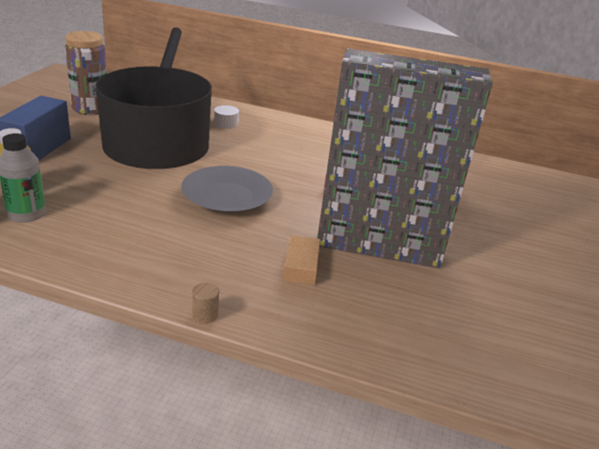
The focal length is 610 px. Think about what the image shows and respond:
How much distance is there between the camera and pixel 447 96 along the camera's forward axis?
0.744 meters

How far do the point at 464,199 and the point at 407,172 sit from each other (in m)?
0.293

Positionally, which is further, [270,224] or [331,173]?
[270,224]

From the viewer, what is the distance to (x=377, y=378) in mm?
684

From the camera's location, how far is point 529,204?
42.01 inches

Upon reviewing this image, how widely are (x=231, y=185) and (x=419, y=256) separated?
33.6 cm

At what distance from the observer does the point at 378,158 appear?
0.802 metres

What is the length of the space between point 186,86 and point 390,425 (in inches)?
41.18

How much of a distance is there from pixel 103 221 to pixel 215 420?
34.34 inches

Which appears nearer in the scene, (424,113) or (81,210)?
(424,113)

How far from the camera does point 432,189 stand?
81.2 centimetres

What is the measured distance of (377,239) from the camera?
2.845ft

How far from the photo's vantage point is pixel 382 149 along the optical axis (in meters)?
0.794

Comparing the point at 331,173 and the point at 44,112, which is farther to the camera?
the point at 44,112

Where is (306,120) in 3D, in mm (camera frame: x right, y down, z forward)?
(16, -220, 1283)

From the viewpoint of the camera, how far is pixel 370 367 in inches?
27.47

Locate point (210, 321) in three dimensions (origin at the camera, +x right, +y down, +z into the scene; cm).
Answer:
(-10.7, 11.7, 73.0)
